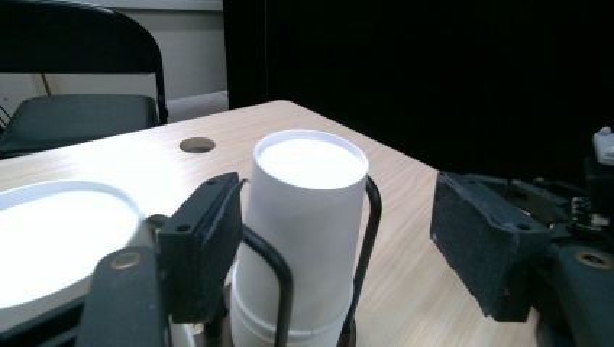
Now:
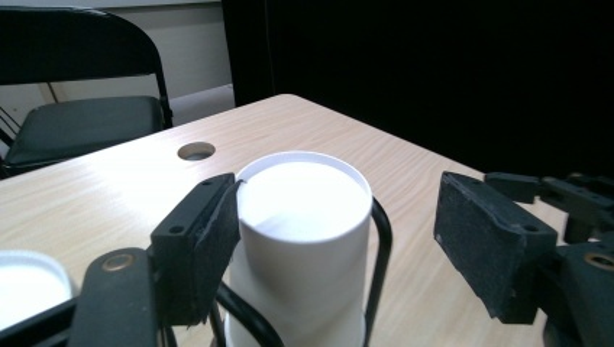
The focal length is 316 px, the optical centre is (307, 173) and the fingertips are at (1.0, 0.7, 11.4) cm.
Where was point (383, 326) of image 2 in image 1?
[366, 304]
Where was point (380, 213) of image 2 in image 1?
[373, 189]
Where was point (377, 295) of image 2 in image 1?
[362, 274]
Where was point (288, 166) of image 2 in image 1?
[293, 143]
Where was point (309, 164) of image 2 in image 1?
[312, 141]
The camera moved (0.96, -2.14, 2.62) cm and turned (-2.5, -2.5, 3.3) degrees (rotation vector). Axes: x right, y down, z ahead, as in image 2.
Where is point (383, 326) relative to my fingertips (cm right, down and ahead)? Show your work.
In image 1: (366, 304)
Lens distortion: small
Corrected for the turn = (366, 304) rotated by (2.5, 2.5, -3.3) degrees = (386, 285)
Disparity in y = 285 - 326 = -41 px
Pixels from centre = 285 - 173 = 112 px
Depth = (focal length * move down - pixels from centre * move ahead) / disparity = (316 * (-2.14) - 112 * 2.62) / (-41) = (-676.24 - 293.44) / (-41) = -969.68 / (-41) = 23.7 cm
Right of the camera = (x - centre x) * depth / focal length = (383 - 307) * 23.7 / 316 = 5.7 cm
Down from the camera = (y - centre y) * depth / focal length = (326 - 173) * 23.7 / 316 = 11.5 cm
From the fingertips = (right, down, depth) - fingertips = (5.7, 11.5, 23.7) - (1.0, 0.7, 11.4) = (4.7, 10.8, 12.3) cm
If I closed now, would that point be between the fingertips? no
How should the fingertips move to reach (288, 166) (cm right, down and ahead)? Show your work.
In image 1: (293, 143)
Lens distortion: small
Corrected for the turn = (293, 143) rotated by (2.5, 2.5, -3.3) degrees = (305, 130)
Disparity in y = 130 - 166 = -36 px
Pixels from centre = 130 - 173 = -43 px
Depth = (focal length * move down - pixels from centre * move ahead) / disparity = (316 * (-2.14) - (-43) * 2.62) / (-36) = (-676.24 - (-112.66)) / (-36) = -563.58 / (-36) = 15.7 cm
Right of the camera = (x - centre x) * depth / focal length = (288 - 307) * 15.7 / 316 = -0.9 cm
Down from the camera = (y - centre y) * depth / focal length = (166 - 173) * 15.7 / 316 = -0.3 cm
From the fingertips = (right, down, depth) - fingertips = (-0.9, -0.3, 15.7) - (1.0, 0.7, 11.4) = (-1.9, -1.0, 4.3) cm
If I closed now, would that point be between the fingertips? no
